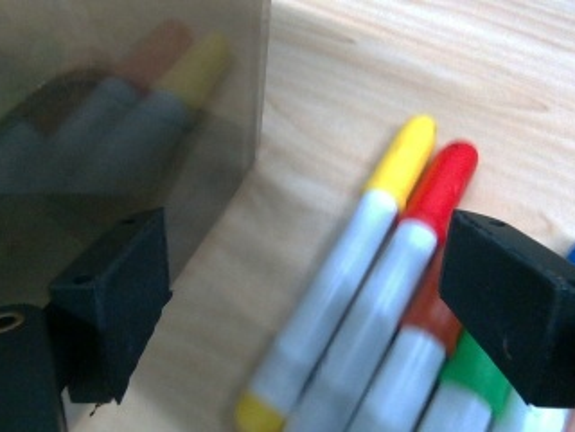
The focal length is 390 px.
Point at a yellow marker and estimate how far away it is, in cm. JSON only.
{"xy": [270, 400], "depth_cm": 11.1}
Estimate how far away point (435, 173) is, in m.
0.147
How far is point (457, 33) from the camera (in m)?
0.211
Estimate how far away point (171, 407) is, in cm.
12.3
